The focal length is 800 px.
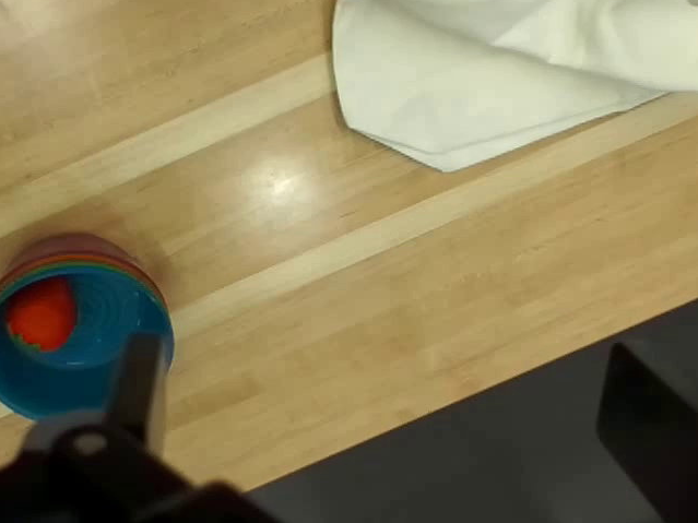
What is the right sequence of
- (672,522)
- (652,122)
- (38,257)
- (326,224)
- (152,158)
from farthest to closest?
(652,122) > (326,224) > (152,158) > (38,257) > (672,522)

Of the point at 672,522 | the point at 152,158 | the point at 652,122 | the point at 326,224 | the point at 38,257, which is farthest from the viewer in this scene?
the point at 652,122

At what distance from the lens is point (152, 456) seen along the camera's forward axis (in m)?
0.108

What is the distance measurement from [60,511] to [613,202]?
588mm

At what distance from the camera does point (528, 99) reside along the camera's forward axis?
560mm

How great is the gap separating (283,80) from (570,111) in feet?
0.671

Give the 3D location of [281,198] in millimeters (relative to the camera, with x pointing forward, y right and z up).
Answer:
(541, -46, 43)

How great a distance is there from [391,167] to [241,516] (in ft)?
1.573

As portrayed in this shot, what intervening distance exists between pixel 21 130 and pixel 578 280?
0.437 meters

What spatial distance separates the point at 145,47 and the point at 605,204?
14.34 inches

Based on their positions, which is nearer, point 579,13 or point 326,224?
point 579,13

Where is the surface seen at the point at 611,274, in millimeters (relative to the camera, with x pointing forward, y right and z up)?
(672, 206, -11)

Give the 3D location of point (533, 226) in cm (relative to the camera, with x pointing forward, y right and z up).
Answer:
(62.2, 13.5, 2.6)

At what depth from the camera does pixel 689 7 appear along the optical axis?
0.523 metres

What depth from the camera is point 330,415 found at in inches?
25.53

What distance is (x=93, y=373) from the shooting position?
0.544 m

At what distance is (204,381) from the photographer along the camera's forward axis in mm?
592

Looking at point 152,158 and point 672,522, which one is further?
point 152,158

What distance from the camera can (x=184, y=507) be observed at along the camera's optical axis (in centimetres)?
9.0

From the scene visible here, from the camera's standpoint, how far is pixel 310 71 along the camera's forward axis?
50.6 cm

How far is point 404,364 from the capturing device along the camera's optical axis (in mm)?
647

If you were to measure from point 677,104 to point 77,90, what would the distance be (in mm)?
420

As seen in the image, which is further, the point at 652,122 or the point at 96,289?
the point at 652,122
